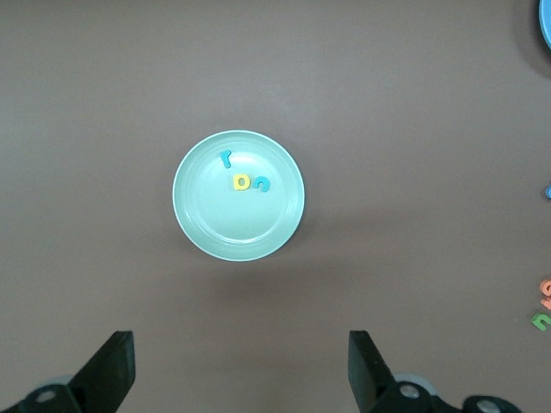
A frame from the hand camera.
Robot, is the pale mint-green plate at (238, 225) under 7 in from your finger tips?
No

